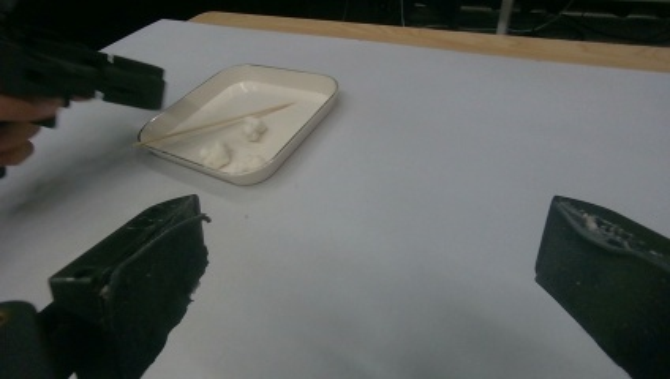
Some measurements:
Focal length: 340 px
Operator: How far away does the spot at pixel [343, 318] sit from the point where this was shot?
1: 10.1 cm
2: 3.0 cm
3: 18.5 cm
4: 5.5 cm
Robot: 3
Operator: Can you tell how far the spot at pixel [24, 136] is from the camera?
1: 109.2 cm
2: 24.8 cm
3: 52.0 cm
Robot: 2
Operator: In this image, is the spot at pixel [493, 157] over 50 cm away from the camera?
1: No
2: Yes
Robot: 1
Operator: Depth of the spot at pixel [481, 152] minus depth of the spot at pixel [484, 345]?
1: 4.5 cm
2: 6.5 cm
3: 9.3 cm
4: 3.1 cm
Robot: 3
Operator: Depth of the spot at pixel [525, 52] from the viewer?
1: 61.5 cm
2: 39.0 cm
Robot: 2
